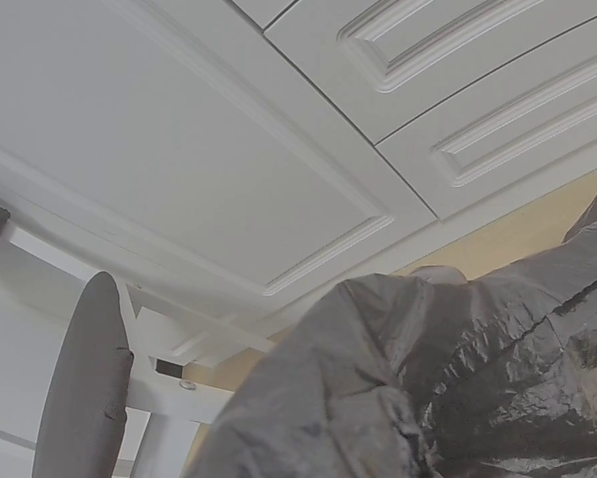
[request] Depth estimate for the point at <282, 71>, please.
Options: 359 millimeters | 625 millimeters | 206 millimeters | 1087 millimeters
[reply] 359 millimeters
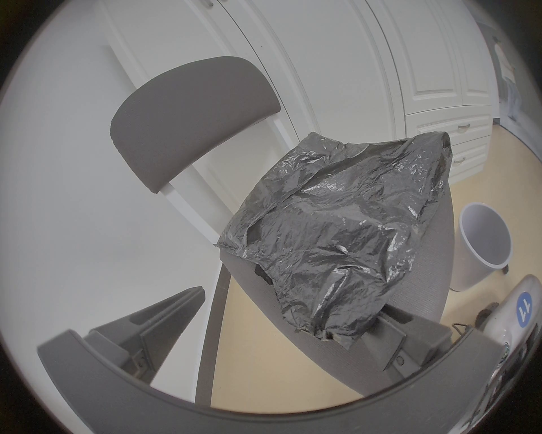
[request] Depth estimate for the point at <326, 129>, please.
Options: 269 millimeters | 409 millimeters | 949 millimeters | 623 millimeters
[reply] 409 millimeters
